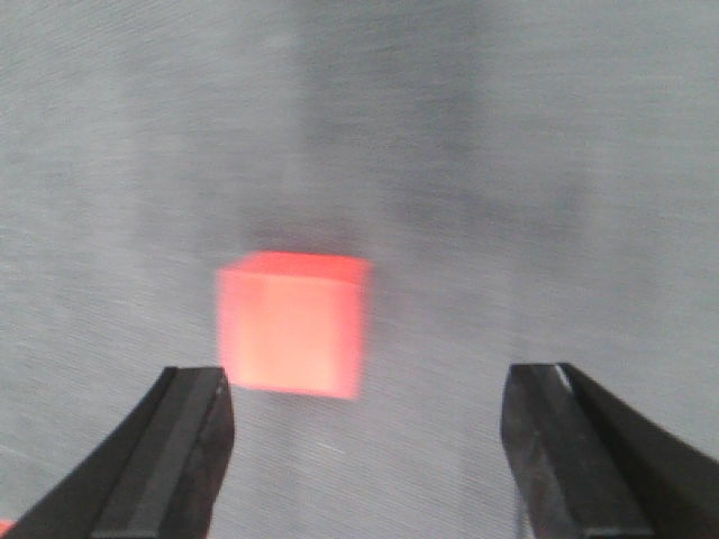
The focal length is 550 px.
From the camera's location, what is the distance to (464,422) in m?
0.21

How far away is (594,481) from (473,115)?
0.438 feet

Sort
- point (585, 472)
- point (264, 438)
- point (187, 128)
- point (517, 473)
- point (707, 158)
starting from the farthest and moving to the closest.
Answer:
1. point (264, 438)
2. point (187, 128)
3. point (707, 158)
4. point (517, 473)
5. point (585, 472)

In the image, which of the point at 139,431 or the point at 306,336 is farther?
the point at 306,336

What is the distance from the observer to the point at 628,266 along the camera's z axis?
0.624 feet

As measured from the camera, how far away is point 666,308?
191 millimetres

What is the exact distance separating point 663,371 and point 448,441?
0.08 meters

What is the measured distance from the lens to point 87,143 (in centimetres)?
21.3

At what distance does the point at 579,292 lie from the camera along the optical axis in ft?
0.64

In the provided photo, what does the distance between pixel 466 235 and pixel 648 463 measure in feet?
0.41

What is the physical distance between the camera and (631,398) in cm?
19.9

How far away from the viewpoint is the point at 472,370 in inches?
8.18

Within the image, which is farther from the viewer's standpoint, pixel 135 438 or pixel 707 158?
pixel 707 158

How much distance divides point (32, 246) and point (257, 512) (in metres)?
0.14

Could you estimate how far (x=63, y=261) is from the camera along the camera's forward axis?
22.5cm

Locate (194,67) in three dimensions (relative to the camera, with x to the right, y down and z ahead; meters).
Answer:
(-0.059, -0.066, 0.200)

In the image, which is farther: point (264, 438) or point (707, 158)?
point (264, 438)

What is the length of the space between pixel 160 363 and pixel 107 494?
0.15 m

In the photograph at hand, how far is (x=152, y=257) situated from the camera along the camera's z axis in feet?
0.72

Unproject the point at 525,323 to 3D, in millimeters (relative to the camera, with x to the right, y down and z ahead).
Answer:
(60, 26, 201)

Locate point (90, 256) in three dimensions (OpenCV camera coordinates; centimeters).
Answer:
(-10.7, 0.2, 22.3)

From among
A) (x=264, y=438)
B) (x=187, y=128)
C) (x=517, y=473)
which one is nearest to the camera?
(x=517, y=473)

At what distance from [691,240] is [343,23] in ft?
0.45
